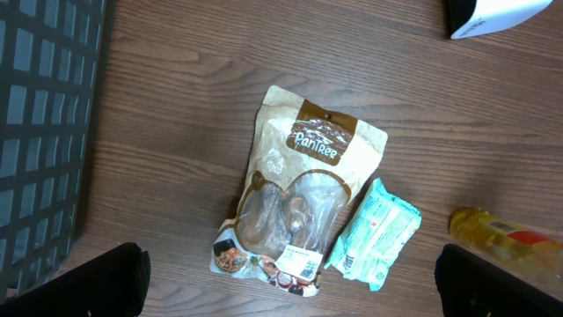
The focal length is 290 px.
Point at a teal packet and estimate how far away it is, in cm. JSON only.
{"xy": [376, 233], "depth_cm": 34.1}
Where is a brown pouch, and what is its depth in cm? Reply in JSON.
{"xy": [303, 194], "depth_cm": 33.6}
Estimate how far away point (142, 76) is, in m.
0.330
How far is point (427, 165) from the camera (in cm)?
36.6
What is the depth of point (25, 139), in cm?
20.3
